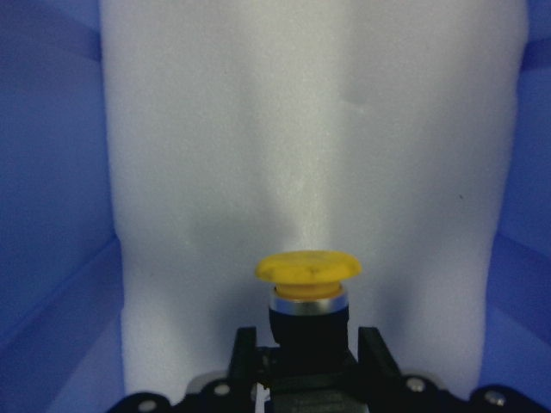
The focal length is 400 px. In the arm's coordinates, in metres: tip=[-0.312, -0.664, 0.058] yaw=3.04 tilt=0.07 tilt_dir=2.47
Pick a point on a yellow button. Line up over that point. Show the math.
Yellow button: at (303, 274)
Where the gripper would land: (306, 350)
Error right in the picture ~ -0.001 m
Error up in the picture ~ 0.032 m
Picture right, in the arm's axes = (cos(yaw), sin(yaw)) = (cos(3.04), sin(3.04)) = (-0.995, 0.101)
Picture up, in the arm's axes = (-sin(yaw), cos(yaw)) = (-0.101, -0.995)
Move = error right * picture right + error up * picture up = -0.001 * (-0.995, 0.101) + 0.032 * (-0.101, -0.995) = (-0.002, -0.032) m
Goal = tip + move = (-0.312, -0.664) + (-0.002, -0.032) = (-0.314, -0.696) m
Distance to move = sqrt((-0.002)**2 + (-0.032)**2) = 0.032 m
Lined up to begin with (within 0.02 m)? 0.032 >= 0.02, so no
